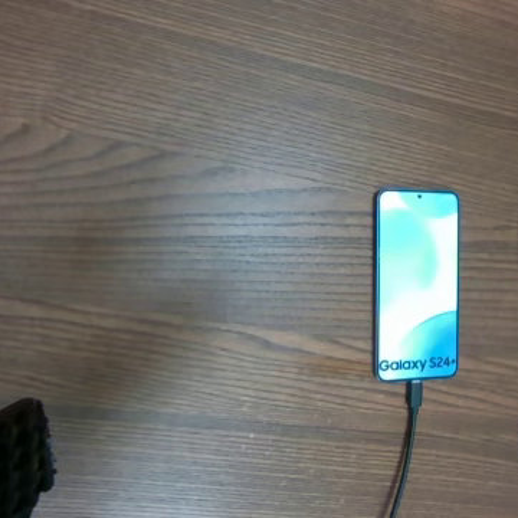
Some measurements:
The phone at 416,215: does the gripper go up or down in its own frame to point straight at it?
Down.
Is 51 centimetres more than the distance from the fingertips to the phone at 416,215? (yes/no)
Yes.
